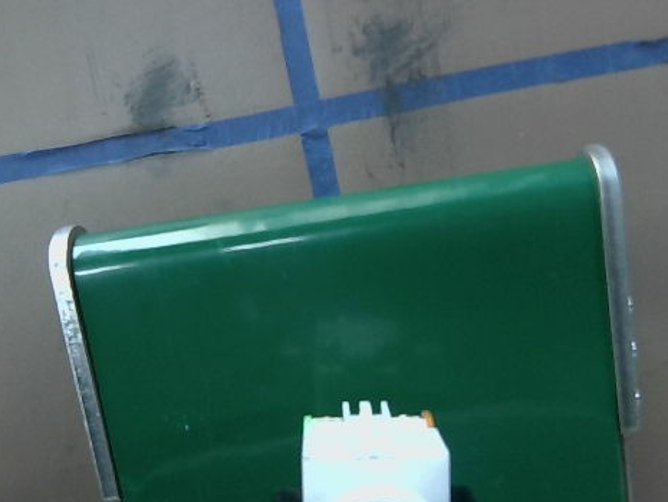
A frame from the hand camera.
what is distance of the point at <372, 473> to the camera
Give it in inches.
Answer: Roughly 5.4 in.
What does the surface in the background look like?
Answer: It is a plain brownish-grey surface with crossing strips of blue tape and some dark smudges.
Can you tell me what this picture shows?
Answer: It shows a green conveyor-like surface with metal side rails, a white gripper-like device at the bottom edge, and blue tape crossing on a brownish surface beyond.
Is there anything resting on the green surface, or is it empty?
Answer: The visible part of the green surface looks empty, apart from the white device in front of it.
